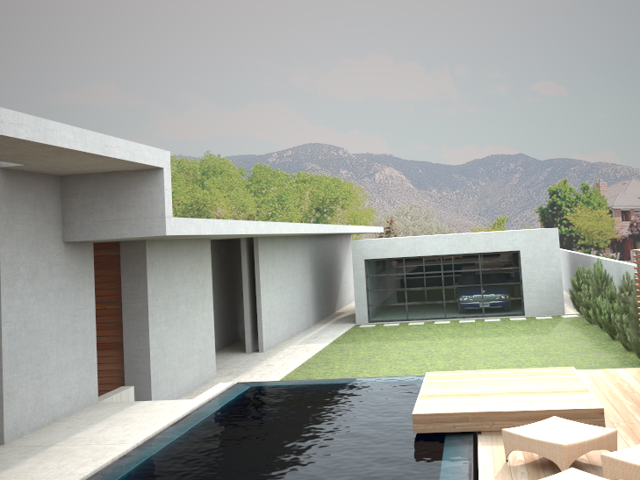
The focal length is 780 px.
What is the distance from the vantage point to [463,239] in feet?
83.2

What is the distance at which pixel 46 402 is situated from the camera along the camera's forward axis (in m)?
10.5

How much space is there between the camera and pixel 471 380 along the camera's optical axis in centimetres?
1009

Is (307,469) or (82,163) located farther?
(82,163)

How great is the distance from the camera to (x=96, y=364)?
38.6 ft

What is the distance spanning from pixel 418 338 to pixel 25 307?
43.0ft

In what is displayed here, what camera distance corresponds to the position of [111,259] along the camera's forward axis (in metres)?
14.0

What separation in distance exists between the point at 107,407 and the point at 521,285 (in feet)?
55.1

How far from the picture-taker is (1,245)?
9583 mm

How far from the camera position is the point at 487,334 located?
69.3 feet

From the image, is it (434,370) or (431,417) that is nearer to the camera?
(431,417)

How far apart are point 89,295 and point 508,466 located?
270 inches

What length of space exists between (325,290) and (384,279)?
359 centimetres

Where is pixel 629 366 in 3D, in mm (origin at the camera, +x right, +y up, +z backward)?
(5958, -2437, -14887)

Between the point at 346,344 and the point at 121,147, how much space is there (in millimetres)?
12712

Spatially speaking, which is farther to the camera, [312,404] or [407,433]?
[312,404]

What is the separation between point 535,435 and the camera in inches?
280

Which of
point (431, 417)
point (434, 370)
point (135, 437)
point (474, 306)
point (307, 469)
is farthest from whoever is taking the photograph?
point (474, 306)

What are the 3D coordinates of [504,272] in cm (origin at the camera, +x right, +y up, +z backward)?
(604, -107, -2527)

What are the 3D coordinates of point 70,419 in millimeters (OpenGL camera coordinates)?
(-3291, -2355, -10747)

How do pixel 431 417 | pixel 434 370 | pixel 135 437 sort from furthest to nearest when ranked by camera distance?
pixel 434 370, pixel 135 437, pixel 431 417

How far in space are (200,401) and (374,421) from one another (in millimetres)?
3041

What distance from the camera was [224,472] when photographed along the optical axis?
7.74 m
